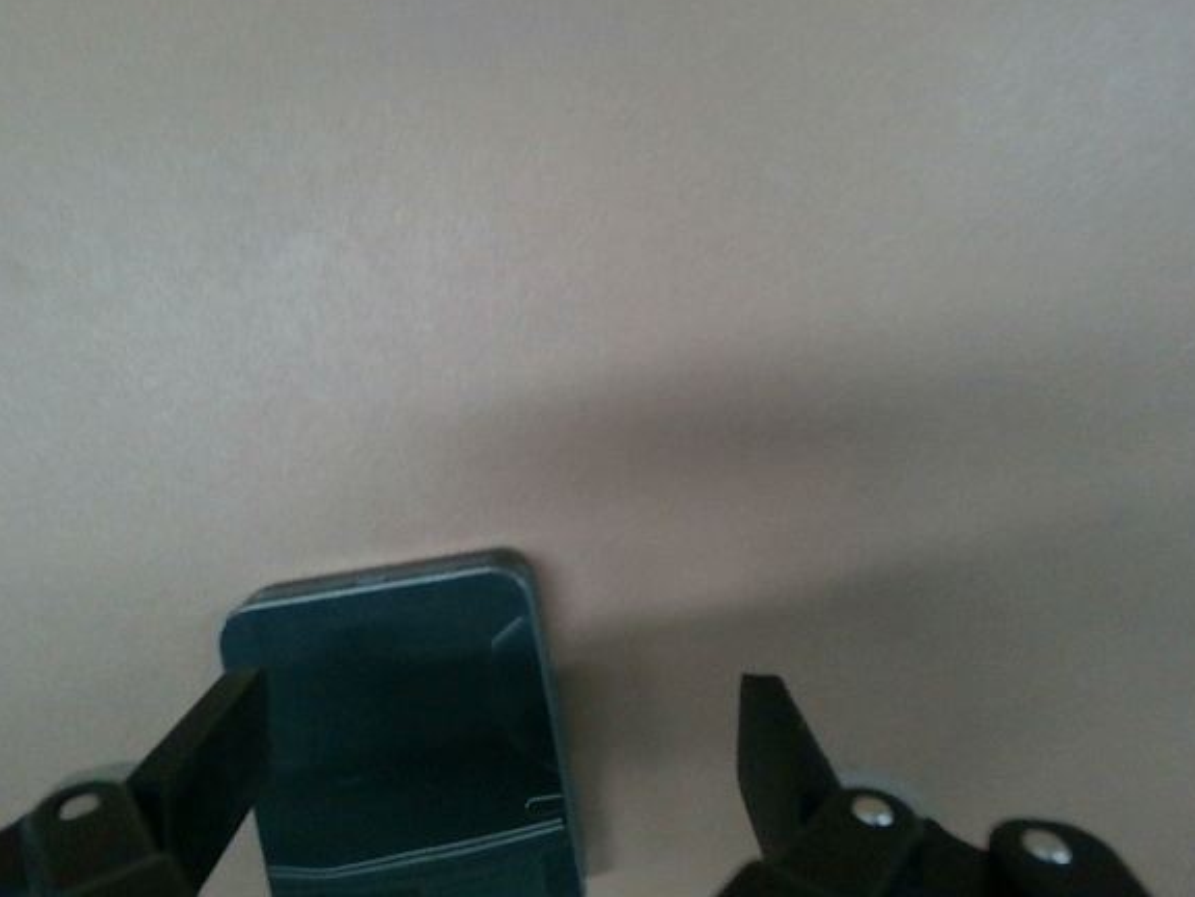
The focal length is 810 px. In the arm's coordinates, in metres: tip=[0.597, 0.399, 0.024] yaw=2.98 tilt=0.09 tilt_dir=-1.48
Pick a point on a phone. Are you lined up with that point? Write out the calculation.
Phone: pixel (415, 721)
Spot straight below the gripper: (516, 665)
Error right in the image ≈ -0.023 m
Error up in the image ≈ -0.013 m
Image right, in the arm's axes = (cos(yaw), sin(yaw)) = (cos(2.98), sin(2.98)) = (-0.987, 0.161)
Image up, in the arm's axes = (-sin(yaw), cos(yaw)) = (-0.161, -0.987)
Move = error right × image right + error up × image up = -0.023 × (-0.987, 0.161) + (-0.013) × (-0.161, -0.987) = (0.025, 0.009) m
Goal = tip + move = (0.597, 0.399) + (0.025, 0.009) = (0.622, 0.408) m
Distance to move = √(0.025² + 0.009²) = 0.027 m
Lined up (within 0.02 m)? 0.027 ≥ 0.02, so no
